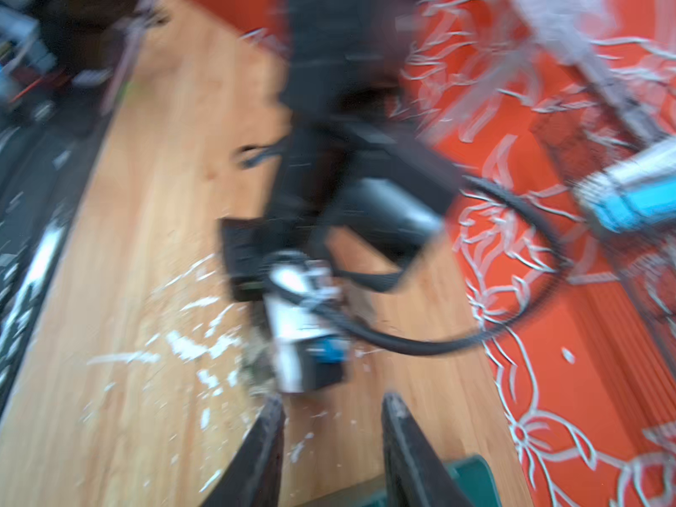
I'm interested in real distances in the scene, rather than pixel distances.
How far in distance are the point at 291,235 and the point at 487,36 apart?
30.77 inches

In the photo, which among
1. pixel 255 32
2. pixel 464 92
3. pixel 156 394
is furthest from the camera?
pixel 464 92

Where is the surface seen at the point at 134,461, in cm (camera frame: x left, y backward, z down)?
(16.5, -23.1, 15.7)

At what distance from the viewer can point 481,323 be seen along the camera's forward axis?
65.0cm

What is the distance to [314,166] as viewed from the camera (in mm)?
182

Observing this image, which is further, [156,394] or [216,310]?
[216,310]

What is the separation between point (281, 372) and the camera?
0.646 feet

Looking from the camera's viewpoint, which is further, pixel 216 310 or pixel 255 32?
pixel 255 32

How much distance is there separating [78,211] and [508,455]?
2.351ft

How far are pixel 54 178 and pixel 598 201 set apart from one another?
26.89 inches

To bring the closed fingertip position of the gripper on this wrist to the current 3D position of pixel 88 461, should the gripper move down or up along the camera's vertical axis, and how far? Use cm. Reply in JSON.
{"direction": "down", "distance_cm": 9.9}

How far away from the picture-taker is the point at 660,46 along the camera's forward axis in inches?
20.24

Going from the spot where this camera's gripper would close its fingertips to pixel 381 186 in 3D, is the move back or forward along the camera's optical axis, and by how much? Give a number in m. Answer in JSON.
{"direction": "forward", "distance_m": 0.067}

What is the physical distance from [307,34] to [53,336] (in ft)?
0.945

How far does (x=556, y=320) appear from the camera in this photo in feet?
1.843

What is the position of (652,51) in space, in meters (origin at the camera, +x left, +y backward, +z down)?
(-0.580, -0.520, -0.348)

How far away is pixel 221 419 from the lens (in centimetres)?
27.8

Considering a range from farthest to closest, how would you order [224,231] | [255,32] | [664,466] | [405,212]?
1. [255,32]
2. [664,466]
3. [224,231]
4. [405,212]

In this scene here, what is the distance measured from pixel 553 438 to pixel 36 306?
0.764m

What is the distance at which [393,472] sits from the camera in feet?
0.271

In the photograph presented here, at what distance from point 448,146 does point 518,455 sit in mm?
708

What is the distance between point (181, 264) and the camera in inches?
12.28

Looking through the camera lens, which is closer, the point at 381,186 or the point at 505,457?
the point at 381,186

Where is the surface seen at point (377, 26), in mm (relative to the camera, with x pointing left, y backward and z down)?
(-18, -129, -99)

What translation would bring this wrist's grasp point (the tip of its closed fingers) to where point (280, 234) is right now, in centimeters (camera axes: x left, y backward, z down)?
(4.1, -11.5, -6.1)

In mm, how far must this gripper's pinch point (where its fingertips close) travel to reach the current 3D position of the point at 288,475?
262

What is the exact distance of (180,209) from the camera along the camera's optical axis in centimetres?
33.6
